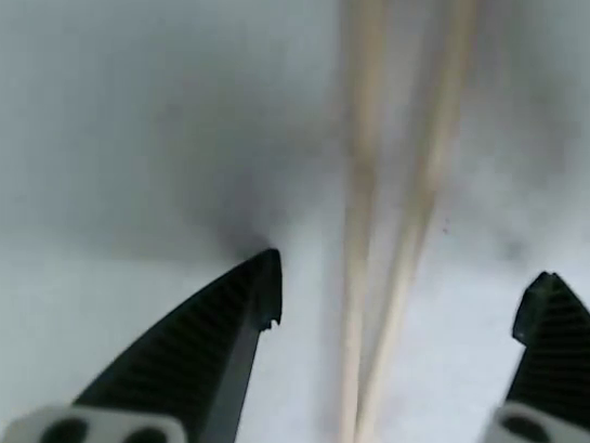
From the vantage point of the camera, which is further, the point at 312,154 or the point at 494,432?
the point at 312,154

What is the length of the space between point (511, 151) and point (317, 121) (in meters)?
0.052

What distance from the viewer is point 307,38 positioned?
11.6 centimetres

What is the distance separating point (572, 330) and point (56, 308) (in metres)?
0.134

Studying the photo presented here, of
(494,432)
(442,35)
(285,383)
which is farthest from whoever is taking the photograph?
(285,383)

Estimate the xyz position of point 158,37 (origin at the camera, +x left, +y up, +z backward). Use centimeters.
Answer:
(3.2, 4.3, -11.6)

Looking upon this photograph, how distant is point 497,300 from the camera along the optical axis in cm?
14.5

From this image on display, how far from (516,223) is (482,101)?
0.037 metres

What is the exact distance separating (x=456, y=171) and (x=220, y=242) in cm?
6.8

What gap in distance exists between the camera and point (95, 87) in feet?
0.395

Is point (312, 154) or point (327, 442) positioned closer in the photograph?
point (312, 154)

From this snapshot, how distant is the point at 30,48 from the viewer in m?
0.116

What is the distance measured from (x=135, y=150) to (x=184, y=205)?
19mm

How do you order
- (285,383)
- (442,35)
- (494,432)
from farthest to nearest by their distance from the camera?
1. (285,383)
2. (442,35)
3. (494,432)

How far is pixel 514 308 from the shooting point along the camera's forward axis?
0.479ft

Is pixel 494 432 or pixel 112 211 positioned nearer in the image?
pixel 494 432

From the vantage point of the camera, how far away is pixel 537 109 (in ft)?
0.402

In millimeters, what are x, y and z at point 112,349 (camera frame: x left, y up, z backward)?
(55, -39, -152)

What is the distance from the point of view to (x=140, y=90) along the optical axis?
0.121 meters

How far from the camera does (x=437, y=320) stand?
14.8cm

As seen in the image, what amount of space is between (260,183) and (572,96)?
8.3 centimetres

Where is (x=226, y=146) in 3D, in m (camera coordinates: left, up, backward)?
(0.018, 0.019, -0.127)

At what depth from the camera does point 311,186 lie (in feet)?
0.432
